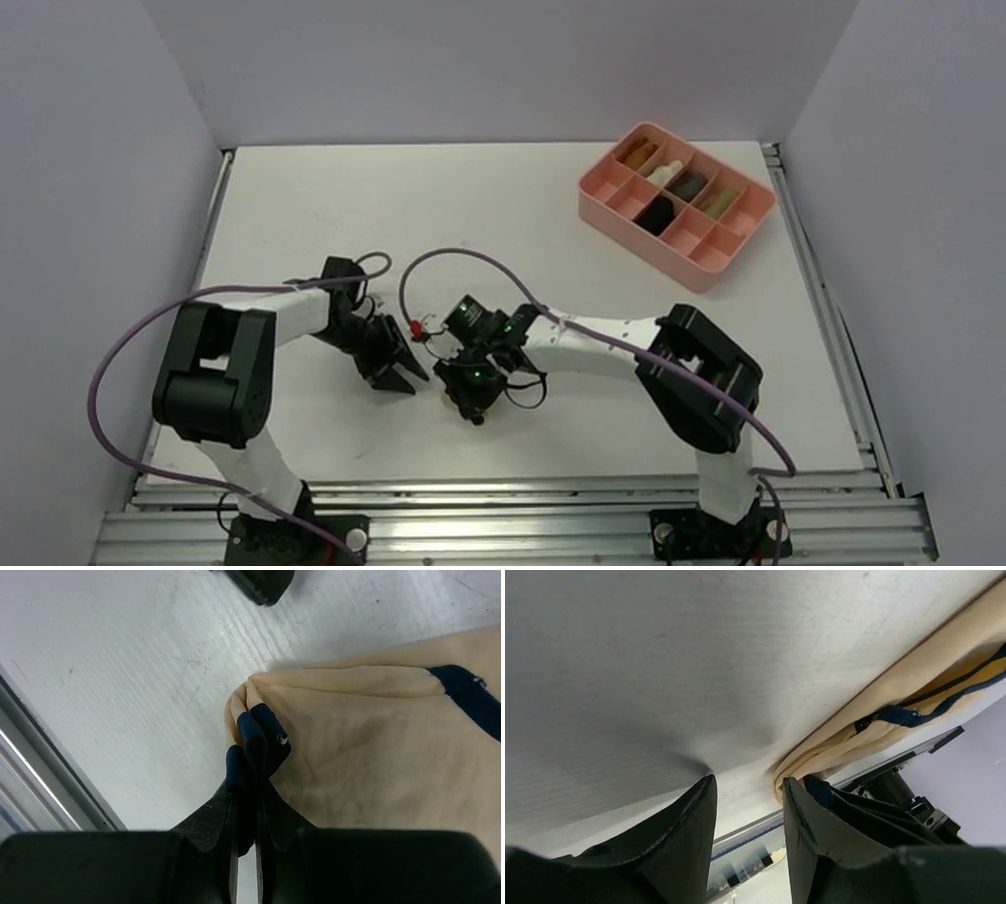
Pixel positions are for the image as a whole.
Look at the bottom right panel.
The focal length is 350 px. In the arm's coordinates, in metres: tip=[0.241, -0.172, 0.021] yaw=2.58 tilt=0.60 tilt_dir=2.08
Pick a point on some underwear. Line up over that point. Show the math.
Underwear: at (922, 677)
Going straight down, the gripper lands at: (738, 761)
Offset right in the picture ≈ 0.086 m
Offset up in the picture ≈ 0.017 m
Picture right, in the arm's axes = (cos(yaw), sin(yaw)) = (cos(2.58), sin(2.58)) = (-0.846, 0.533)
Picture up, in the arm's axes = (-sin(yaw), cos(yaw)) = (-0.533, -0.846)
Move = offset right × picture right + offset up × picture up = 0.086 × (-0.846, 0.533) + 0.017 × (-0.533, -0.846) = (-0.082, 0.031) m
New position = tip + move = (0.241, -0.172) + (-0.082, 0.031) = (0.159, -0.141) m
Length of the move = √((-0.082)² + 0.031²) = 0.088 m
Lined up to begin with (within 0.02 m)? 0.088 ≥ 0.02, so no
